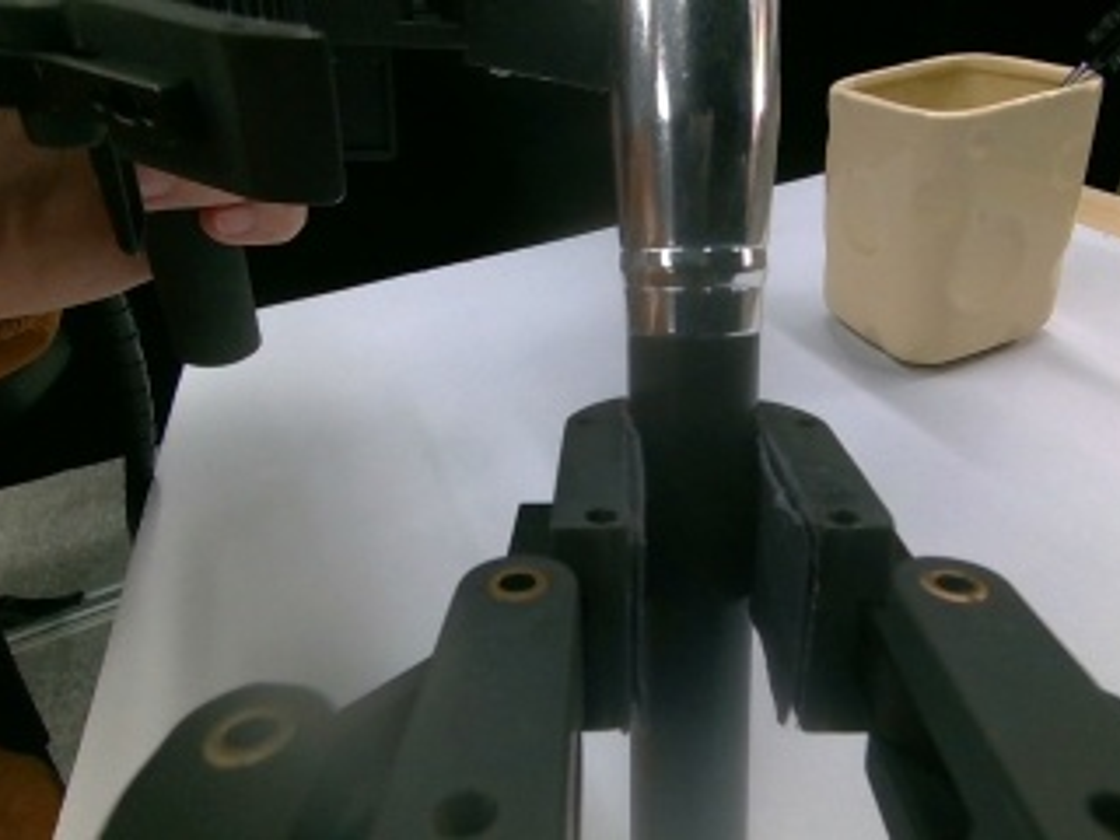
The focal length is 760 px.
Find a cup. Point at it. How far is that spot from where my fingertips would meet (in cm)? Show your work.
Where the fingertips would meet: pixel (681, 463), depth ≈ 11.2 cm
Cup: pixel (960, 131), depth ≈ 26.7 cm
Ahead = object depth − fingertip depth = 26.7 − 11.2 = 15.5 cm
Right of the fingertips ≈ 11.1 cm
Down from the fingertips ≈ -10.8 cm
Distance = √(ahead² + right² + down²) = √(15.5² + 11.1² + (-10.8)²) = 21.9 cm
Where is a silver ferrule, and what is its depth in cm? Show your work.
Pixel: (698, 57)
Opposite edges: (617, 168), (771, 168)
Size in pixels = 771 − 617 = 154 px
Actual size ≈ 1.6 cm
Depth = focal length × actual size / size in pixels = 760 × 1.6 / 154 = 7.9 cm
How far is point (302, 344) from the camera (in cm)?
42.8
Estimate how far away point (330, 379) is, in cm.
38.9
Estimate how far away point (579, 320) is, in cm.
40.8
